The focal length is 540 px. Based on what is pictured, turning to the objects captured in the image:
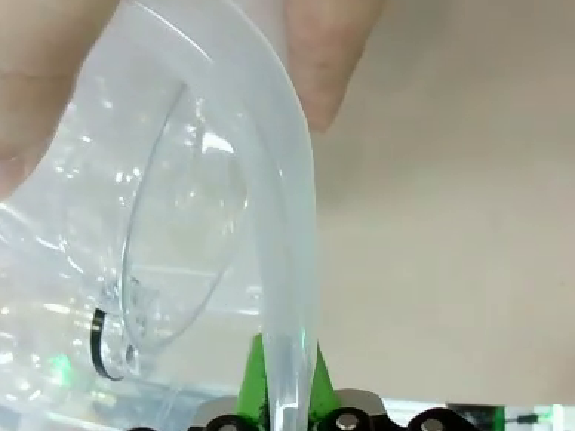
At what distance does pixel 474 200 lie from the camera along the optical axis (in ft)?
1.030

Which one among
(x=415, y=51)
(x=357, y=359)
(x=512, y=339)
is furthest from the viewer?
(x=357, y=359)

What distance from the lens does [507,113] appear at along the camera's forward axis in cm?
27.3

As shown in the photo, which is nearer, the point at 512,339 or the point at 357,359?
the point at 512,339

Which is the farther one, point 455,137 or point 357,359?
point 357,359

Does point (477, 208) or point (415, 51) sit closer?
point (415, 51)

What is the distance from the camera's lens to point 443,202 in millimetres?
320

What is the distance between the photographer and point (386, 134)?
298 millimetres

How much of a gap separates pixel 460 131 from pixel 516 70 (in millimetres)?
48

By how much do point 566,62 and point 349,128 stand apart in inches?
4.96

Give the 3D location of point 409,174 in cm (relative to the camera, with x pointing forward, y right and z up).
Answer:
(31.2, 7.2, 2.5)

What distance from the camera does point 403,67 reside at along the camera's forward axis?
0.883 feet

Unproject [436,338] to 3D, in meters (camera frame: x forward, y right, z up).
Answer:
(0.404, 0.117, -0.095)

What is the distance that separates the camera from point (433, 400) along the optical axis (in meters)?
0.460

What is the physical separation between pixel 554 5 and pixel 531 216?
0.135m

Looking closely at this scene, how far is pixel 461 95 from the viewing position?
27.3 centimetres

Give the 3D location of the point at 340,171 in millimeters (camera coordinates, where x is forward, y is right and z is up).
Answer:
(321, 31, 27)

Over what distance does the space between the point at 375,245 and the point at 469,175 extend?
81mm

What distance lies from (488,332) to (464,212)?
12.1cm

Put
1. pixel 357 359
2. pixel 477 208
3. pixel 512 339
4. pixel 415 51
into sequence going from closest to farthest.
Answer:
pixel 415 51 → pixel 477 208 → pixel 512 339 → pixel 357 359

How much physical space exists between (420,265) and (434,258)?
0.013 m

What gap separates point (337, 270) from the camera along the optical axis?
37.5 centimetres

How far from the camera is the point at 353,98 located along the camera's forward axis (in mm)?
287
